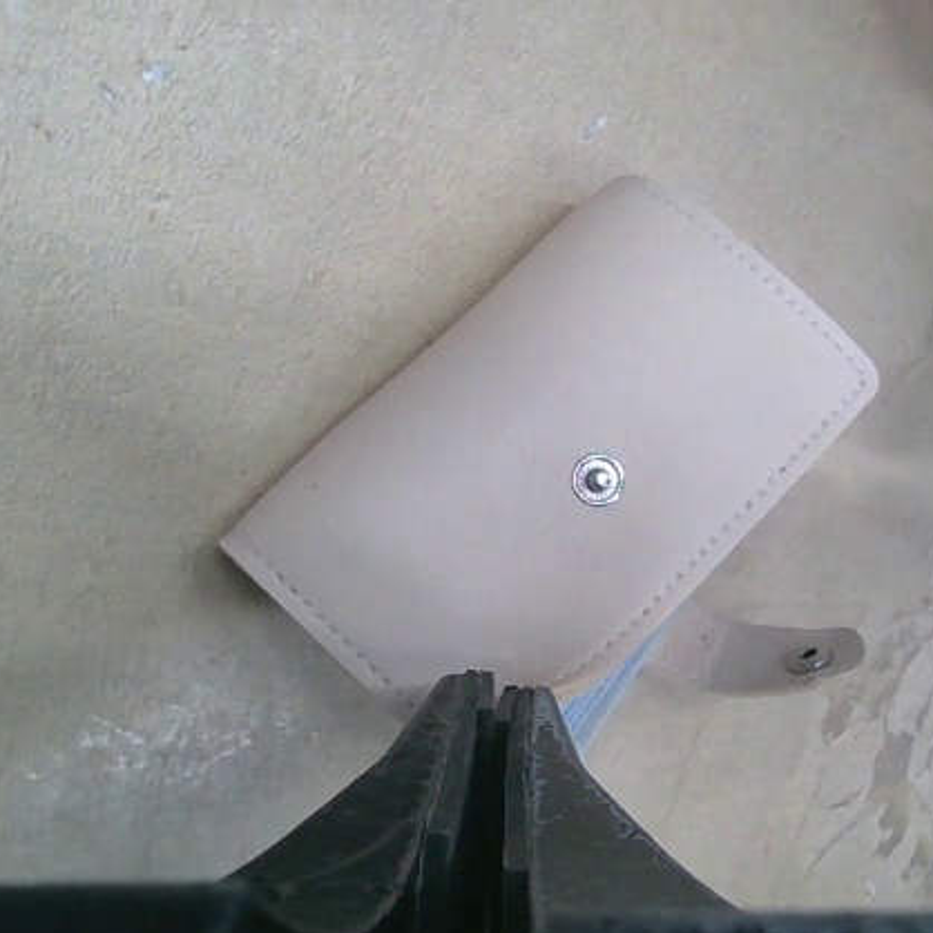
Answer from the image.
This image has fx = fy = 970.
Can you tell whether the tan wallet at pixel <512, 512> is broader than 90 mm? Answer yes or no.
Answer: no
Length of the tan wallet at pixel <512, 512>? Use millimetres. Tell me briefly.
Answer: Roughly 103 mm.
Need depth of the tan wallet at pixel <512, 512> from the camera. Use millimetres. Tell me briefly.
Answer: Somewhere near 163 mm.
